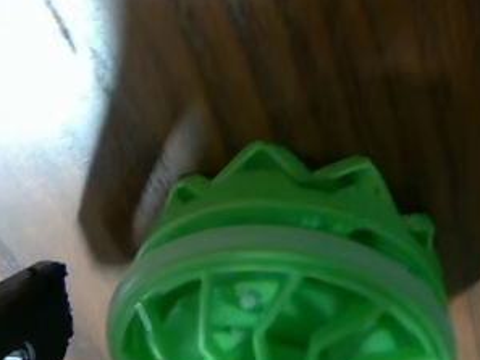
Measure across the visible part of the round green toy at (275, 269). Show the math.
Actual span ≈ 4.5 cm
Opposite edges: (130, 269), (438, 269)
Span in pixels = 438 - 130 = 308 px
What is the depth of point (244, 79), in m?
0.079
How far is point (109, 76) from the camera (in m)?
0.081
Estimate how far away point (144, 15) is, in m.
0.075
